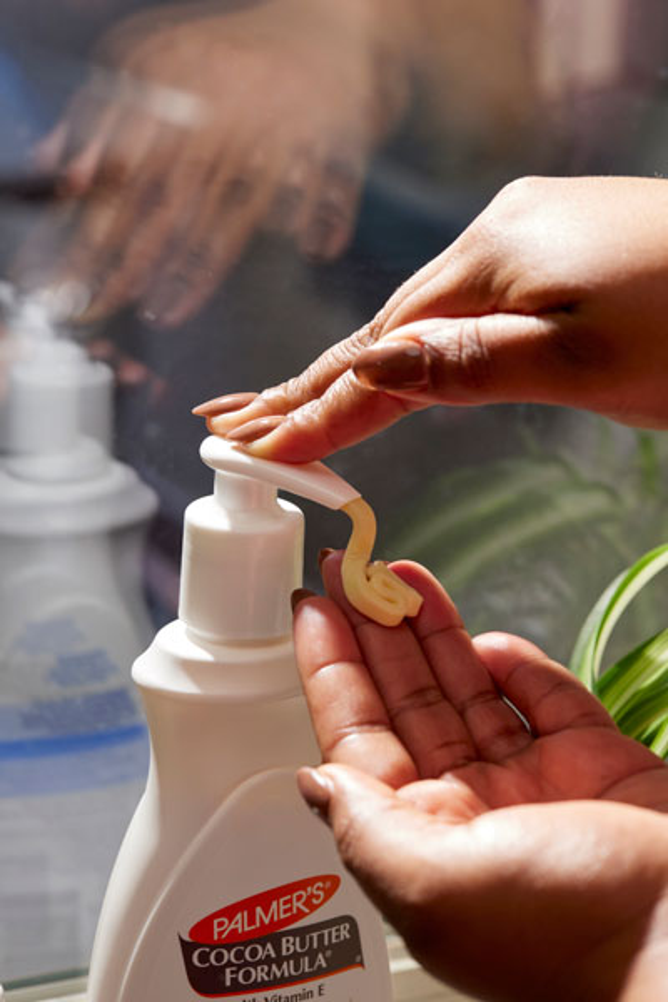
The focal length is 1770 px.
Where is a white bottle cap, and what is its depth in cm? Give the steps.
Pixel: (247, 545)
Edges: (216, 642), (276, 463)
Size in pixels = √((276 − 216)² + (642 − 463)²) = 189 px
Physical size ≈ 5.1 cm
Depth = focal length × physical size ÷ size in pixels = 1770 × 5.1 ÷ 189 = 47.8 cm
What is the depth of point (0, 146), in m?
0.509
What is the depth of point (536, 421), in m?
0.622
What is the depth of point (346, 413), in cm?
48.0
